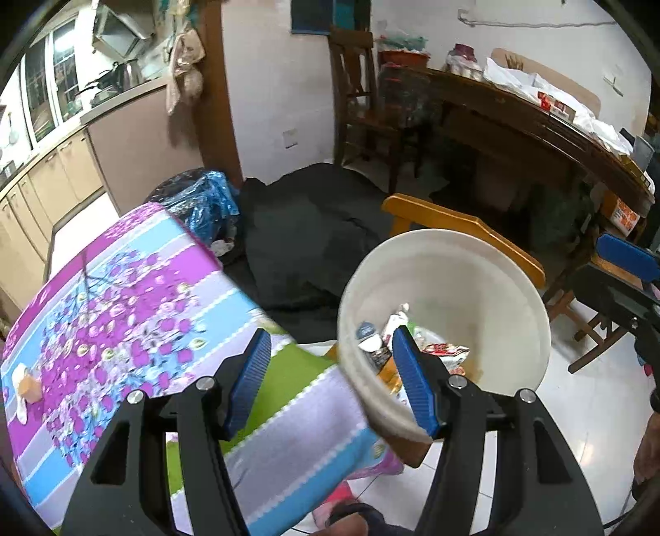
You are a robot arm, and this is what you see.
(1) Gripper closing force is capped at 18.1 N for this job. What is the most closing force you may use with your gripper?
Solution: 18.1 N
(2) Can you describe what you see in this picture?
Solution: Two black grippers with blue tips reach into a home kitchen and dining area, with a flower-patterned cloth on the left, an off-white bucket of wrappers on a chair, and a cluttered dark wooden table behind.
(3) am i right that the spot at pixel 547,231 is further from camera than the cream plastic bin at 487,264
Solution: Yes
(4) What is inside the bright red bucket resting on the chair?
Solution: The bucket is off-white, not red; it holds wrappers.
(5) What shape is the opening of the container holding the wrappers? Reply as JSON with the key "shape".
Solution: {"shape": "round"}
